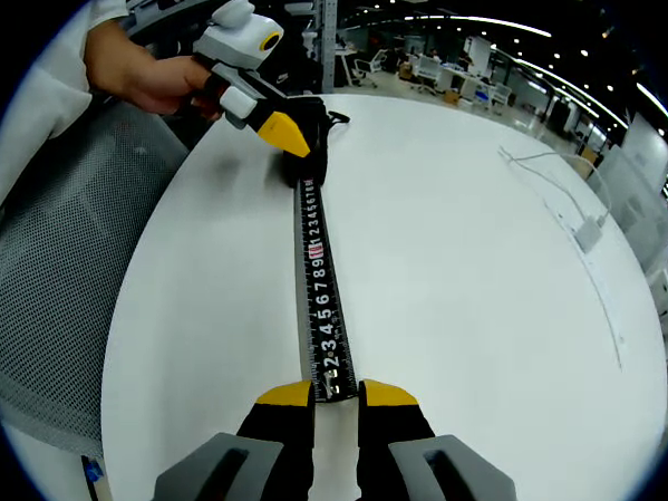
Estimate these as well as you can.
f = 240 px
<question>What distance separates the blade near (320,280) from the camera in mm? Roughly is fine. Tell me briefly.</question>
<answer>It's 161 millimeters away.</answer>
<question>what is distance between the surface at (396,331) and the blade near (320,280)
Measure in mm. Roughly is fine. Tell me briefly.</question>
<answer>About 62 millimeters apart.</answer>
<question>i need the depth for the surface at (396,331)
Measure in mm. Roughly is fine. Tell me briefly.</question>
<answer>The surface at (396,331) sits about 147 millimeters away.</answer>
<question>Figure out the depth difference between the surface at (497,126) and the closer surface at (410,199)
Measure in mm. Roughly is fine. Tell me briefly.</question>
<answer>The surface at (497,126) sits 208 millimeters further back.</answer>
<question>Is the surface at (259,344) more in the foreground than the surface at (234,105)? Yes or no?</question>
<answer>Yes.</answer>
